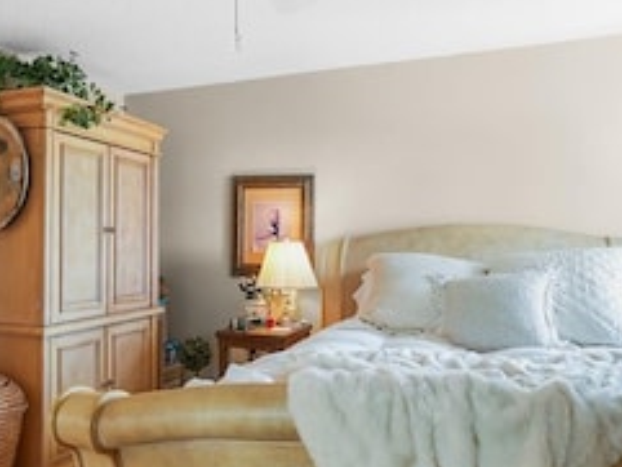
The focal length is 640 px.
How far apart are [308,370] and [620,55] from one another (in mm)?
3294

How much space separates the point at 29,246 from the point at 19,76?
0.87 meters

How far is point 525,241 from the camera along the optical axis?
379cm

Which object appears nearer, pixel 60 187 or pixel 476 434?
pixel 476 434

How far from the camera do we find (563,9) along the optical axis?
3317 mm

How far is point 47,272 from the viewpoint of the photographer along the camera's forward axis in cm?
292

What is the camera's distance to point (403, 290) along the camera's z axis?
10.7ft

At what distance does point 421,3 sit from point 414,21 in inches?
9.6

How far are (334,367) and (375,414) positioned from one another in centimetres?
15

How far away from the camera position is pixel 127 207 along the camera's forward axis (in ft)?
11.9

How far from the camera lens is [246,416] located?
1265mm

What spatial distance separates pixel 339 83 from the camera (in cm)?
413

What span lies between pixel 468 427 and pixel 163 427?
24.1 inches

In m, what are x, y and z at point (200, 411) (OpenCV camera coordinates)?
(-0.24, 0.37, 1.30)

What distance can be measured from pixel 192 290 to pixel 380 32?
2.08 m

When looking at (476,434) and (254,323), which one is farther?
(254,323)

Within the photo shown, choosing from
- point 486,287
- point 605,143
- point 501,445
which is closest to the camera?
point 501,445

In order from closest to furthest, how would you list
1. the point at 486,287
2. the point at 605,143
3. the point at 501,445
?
the point at 501,445 < the point at 486,287 < the point at 605,143

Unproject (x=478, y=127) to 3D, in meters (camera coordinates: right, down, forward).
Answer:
(0.95, -0.62, 3.95)

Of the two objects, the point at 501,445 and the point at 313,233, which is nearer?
the point at 501,445

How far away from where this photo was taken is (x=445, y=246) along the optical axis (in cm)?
384

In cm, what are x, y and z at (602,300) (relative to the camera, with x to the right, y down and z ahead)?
(129, 31, 310)

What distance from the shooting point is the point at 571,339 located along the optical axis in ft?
9.92
